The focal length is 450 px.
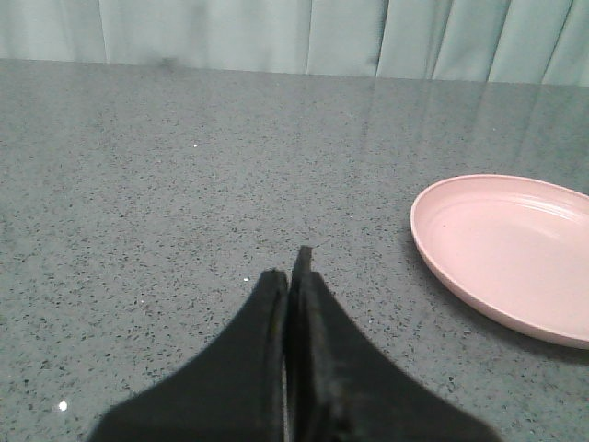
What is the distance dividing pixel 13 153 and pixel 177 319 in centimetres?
30.7

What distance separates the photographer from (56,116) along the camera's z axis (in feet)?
1.833

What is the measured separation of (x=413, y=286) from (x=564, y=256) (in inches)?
5.42

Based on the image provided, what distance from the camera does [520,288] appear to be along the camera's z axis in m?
0.335

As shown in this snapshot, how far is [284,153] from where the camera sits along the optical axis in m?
0.509

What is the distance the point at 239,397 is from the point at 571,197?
0.436 metres

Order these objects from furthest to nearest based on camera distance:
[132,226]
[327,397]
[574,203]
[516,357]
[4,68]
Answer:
[4,68]
[574,203]
[132,226]
[516,357]
[327,397]

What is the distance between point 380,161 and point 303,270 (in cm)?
40.3

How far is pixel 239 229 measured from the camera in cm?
38.2

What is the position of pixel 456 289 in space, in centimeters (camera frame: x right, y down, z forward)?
(10.7, 5.9, 30.2)

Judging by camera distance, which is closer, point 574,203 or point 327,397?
point 327,397

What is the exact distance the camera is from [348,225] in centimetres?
39.6

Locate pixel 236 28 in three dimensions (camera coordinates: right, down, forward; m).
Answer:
(-0.093, -0.274, 0.720)

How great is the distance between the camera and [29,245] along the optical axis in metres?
0.351

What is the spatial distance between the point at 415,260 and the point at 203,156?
0.255 metres

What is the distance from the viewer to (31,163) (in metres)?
0.459

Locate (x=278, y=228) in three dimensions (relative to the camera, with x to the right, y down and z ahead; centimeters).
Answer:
(-1.4, 2.4, 38.5)

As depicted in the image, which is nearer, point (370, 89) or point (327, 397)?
point (327, 397)

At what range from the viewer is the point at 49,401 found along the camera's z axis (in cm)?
24.3

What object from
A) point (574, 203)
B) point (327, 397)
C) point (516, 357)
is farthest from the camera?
point (574, 203)

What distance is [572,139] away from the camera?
0.583 metres

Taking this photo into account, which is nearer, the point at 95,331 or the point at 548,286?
the point at 95,331

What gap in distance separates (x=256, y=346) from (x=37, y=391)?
22.9 cm
